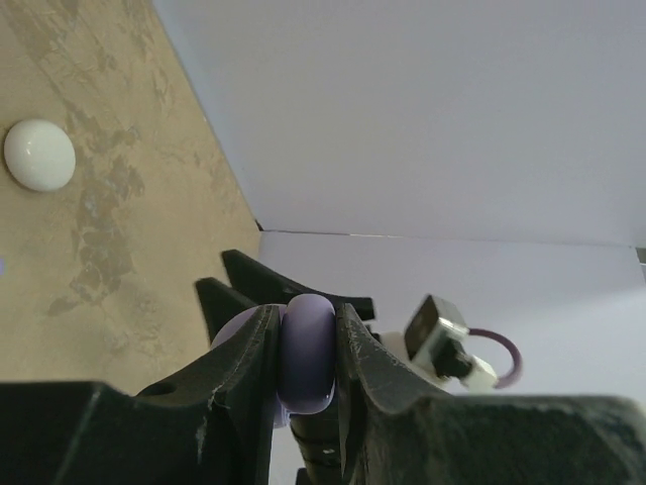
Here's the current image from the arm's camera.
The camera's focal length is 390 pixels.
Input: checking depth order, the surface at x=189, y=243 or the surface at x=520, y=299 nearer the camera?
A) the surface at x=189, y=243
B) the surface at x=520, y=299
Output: A
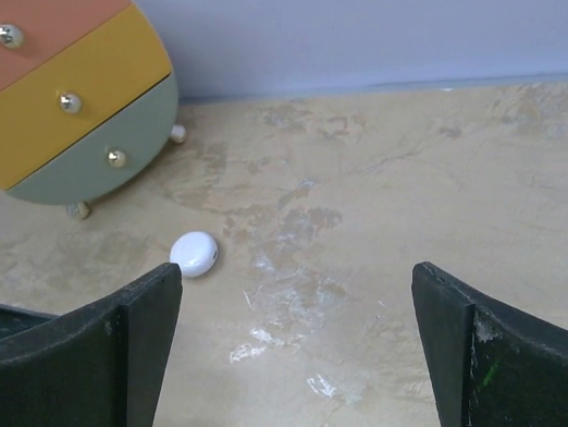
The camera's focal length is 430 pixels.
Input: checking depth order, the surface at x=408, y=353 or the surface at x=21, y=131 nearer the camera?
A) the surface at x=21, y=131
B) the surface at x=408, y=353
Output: B
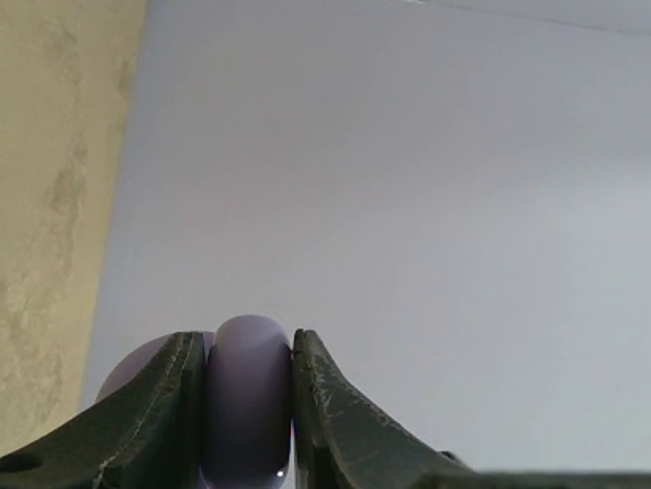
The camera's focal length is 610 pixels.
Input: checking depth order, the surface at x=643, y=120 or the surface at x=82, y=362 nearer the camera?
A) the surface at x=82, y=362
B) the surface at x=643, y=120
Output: A
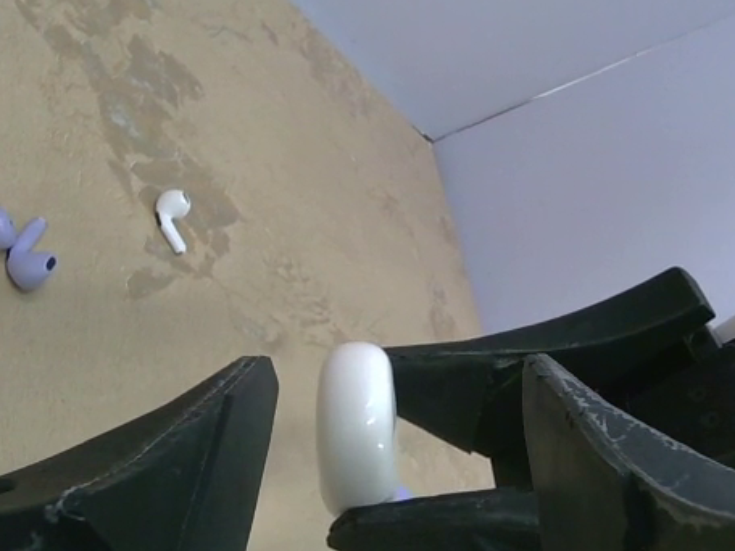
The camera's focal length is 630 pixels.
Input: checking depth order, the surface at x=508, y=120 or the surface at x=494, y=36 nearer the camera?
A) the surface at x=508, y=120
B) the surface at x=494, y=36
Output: B
